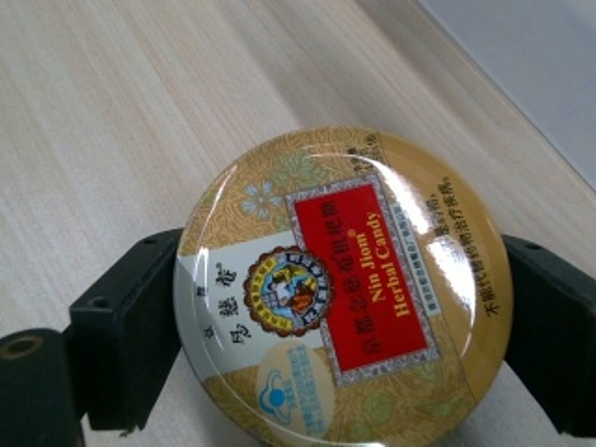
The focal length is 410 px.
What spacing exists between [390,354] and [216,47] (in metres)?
0.118

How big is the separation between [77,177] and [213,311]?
0.083 meters

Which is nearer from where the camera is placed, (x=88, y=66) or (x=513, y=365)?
(x=513, y=365)

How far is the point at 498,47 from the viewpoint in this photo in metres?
0.140

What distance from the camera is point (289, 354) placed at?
6.9 centimetres

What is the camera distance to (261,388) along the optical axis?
0.067 meters

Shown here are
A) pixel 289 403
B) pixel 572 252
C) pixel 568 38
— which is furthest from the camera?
pixel 568 38

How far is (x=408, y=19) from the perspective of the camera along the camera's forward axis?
144mm

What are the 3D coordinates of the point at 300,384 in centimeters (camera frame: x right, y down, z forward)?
(0.0, 2.7, 6.7)

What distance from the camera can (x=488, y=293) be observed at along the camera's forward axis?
0.072m

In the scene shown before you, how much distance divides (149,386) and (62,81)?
11.5 cm

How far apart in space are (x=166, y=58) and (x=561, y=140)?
5.26 inches

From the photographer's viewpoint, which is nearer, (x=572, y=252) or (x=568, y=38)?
(x=572, y=252)

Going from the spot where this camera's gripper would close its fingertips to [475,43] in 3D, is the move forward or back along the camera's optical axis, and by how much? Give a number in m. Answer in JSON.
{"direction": "forward", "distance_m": 0.028}

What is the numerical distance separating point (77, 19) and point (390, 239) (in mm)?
141

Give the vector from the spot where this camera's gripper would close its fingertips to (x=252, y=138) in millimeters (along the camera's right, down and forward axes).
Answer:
(-22, -34, 17)

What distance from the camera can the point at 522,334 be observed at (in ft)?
0.256

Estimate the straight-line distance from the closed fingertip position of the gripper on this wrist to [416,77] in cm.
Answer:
6.9

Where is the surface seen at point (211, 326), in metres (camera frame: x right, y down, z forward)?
(-0.015, 0.018, 0.070)

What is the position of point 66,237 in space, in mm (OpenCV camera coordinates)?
(-69, 4, 120)

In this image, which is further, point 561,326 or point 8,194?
point 8,194

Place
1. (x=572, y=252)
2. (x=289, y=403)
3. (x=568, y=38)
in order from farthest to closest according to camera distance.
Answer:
(x=568, y=38)
(x=572, y=252)
(x=289, y=403)

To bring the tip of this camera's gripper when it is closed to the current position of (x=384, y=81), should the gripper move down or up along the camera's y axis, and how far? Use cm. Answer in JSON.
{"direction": "up", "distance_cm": 5.4}

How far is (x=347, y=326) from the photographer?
0.230 feet

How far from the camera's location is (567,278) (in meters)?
0.070

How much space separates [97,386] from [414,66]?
130mm

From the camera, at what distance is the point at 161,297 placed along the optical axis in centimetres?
7.5
